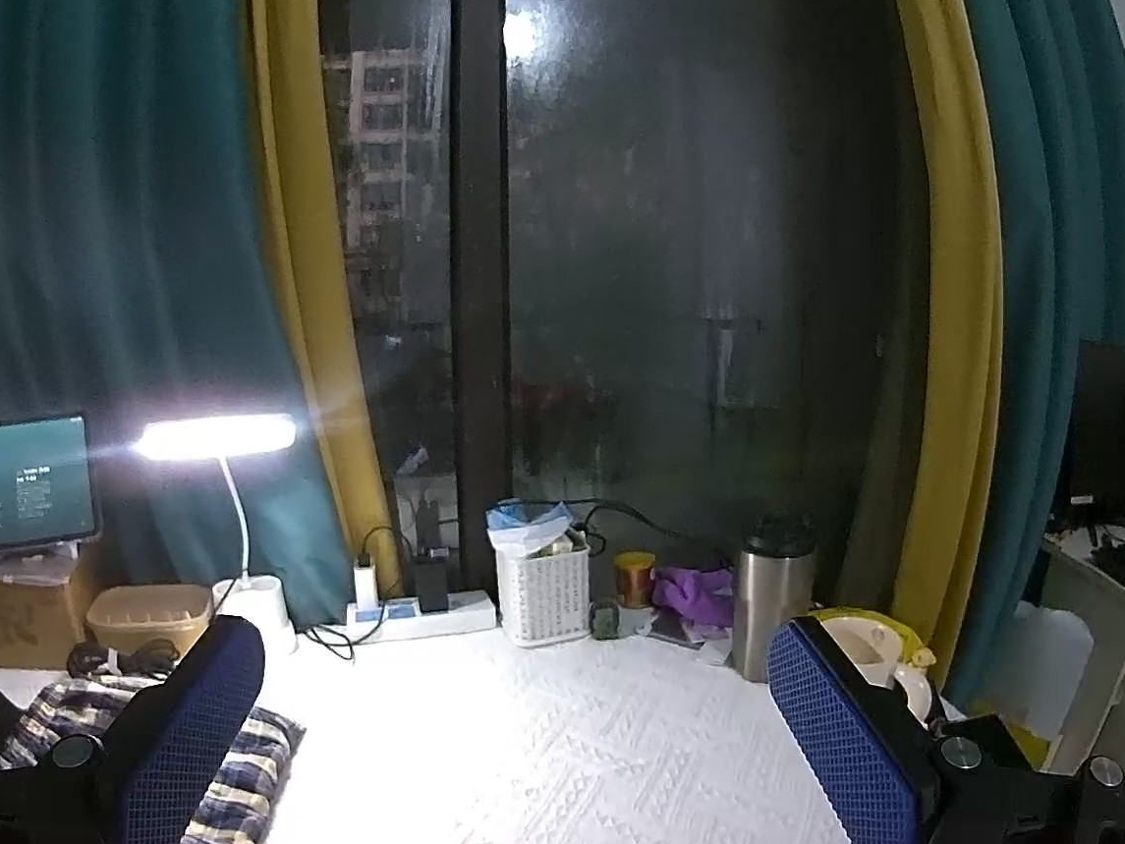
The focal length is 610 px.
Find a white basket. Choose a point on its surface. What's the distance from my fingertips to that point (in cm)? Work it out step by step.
Where the fingertips would meet: at (520, 617), depth ≈ 12.9 cm
White basket: at (540, 590), depth ≈ 69.0 cm
Ahead = object depth - fingertip depth = 69.0 - 12.9 = 56.1 cm
Right of the fingertips ≈ 2.8 cm
Down from the fingertips ≈ 12.5 cm
Straight-line distance = √(ahead² + right² + down²) = √(56.1² + 2.8² + 12.5²) = 57.5 cm
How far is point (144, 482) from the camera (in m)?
0.658
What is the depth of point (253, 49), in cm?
48.9
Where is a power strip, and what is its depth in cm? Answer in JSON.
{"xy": [470, 611], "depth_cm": 74.6}
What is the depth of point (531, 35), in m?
0.685
